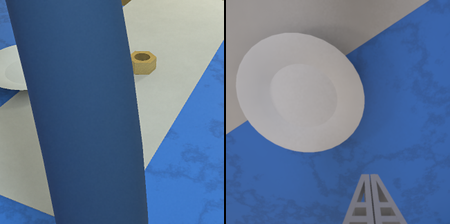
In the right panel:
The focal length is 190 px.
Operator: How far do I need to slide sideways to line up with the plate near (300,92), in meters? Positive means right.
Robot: -0.075
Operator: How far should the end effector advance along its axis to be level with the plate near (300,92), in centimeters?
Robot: 12.2
